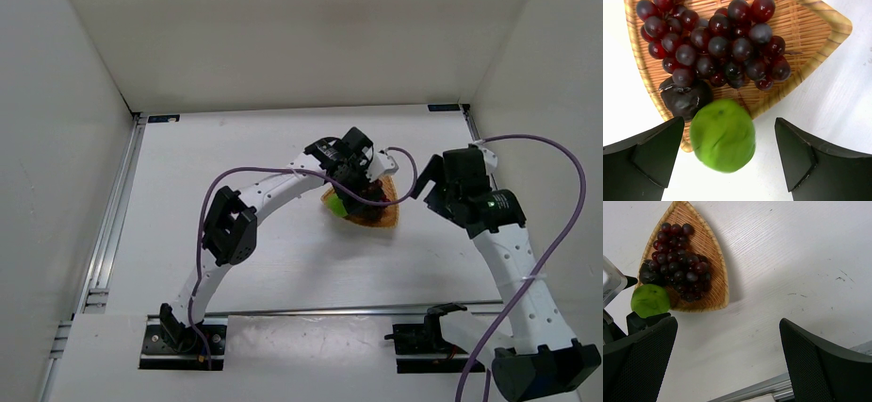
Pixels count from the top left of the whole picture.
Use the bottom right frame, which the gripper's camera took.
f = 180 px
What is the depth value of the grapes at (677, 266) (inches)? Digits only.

11.9

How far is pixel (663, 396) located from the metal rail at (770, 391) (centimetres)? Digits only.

28.3

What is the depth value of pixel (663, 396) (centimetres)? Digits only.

45.1

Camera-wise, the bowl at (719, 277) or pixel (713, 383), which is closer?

bowl at (719, 277)

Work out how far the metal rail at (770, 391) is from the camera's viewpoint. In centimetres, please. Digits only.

38.0

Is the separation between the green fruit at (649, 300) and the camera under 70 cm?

yes

